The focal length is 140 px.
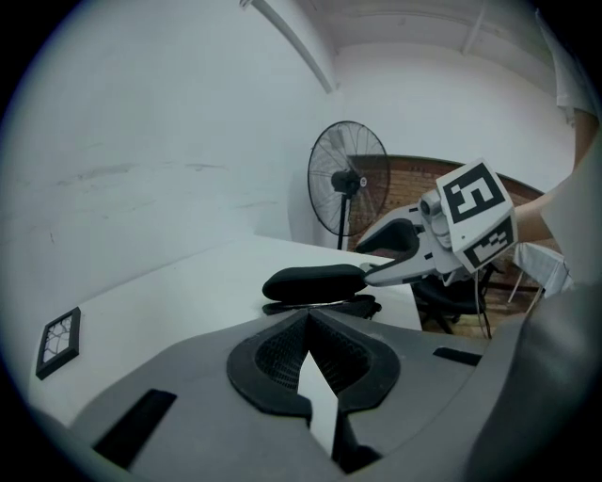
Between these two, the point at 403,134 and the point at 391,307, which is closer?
the point at 391,307

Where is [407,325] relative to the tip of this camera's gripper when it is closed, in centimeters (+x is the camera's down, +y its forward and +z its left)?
(8.1, 6.6, -15.5)

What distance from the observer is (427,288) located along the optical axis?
27.85 inches

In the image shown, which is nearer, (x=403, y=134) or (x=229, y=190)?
(x=229, y=190)

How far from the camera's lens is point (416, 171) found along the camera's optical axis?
1255 mm

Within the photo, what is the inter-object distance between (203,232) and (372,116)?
1.855 m

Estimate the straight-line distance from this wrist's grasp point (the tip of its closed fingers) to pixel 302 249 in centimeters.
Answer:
36.5

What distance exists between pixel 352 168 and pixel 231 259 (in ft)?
3.354

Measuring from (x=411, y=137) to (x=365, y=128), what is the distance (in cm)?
81.4

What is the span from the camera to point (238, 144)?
475mm

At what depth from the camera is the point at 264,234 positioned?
0.712m

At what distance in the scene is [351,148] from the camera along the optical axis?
86.0 centimetres

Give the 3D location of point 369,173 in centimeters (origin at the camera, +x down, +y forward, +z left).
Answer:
(-54.2, 102.6, -51.9)

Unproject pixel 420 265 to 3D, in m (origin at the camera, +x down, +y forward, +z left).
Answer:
(0.027, 0.132, -0.130)

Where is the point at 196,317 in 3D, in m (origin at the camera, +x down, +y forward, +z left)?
(0.128, 0.184, 0.181)

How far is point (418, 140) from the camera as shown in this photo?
41.00 inches

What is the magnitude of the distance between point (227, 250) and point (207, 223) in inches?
4.67

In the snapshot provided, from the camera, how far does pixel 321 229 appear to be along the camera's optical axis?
1424mm

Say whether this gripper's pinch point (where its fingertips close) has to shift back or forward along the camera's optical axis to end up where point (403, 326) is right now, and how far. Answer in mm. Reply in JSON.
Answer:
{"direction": "forward", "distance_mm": 66}

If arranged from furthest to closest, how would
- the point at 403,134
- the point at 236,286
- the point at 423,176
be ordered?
the point at 423,176 → the point at 403,134 → the point at 236,286

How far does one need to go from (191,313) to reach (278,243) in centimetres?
37.5

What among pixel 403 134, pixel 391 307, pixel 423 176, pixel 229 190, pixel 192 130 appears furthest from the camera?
pixel 423 176

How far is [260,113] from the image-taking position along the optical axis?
52.1cm

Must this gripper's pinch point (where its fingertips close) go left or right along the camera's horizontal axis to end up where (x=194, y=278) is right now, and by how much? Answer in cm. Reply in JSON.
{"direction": "left", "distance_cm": 27.7}

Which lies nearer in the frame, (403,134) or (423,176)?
(403,134)

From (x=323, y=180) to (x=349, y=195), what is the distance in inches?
10.04

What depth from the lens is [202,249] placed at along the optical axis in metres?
0.424
